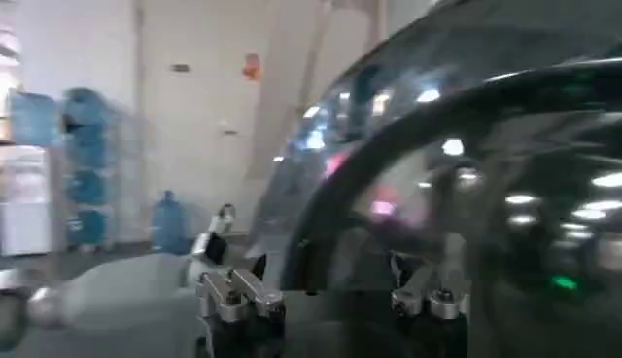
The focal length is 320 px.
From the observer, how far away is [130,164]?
2966 mm

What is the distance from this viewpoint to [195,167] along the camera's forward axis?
322.6 cm

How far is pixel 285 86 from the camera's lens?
1.515m

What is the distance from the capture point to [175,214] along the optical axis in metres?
2.787

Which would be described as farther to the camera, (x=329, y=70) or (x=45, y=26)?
(x=45, y=26)

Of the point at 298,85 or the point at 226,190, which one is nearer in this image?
the point at 298,85

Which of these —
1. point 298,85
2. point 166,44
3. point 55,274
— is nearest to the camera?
point 298,85

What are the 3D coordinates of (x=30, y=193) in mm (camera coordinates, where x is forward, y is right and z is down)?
(2502, -2235, 59)

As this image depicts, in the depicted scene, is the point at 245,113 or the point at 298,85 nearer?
the point at 298,85

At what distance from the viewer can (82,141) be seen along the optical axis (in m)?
2.571

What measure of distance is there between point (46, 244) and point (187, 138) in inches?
56.57

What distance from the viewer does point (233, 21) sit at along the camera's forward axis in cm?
323.9

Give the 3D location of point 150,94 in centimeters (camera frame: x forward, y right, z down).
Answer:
(299.3, -154.3, -84.7)

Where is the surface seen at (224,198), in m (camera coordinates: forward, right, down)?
(3.368, -0.951, 0.140)

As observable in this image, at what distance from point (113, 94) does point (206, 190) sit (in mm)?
1191

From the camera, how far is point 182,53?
3.074m

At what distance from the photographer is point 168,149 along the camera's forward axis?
10.187 ft

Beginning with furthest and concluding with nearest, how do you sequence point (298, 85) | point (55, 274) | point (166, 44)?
point (166, 44) → point (55, 274) → point (298, 85)

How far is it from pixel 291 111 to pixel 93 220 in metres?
2.164

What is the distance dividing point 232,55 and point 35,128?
178.4cm

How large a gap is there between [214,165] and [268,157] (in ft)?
6.331

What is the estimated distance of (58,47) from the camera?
106.04 inches

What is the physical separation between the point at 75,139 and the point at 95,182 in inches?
14.48
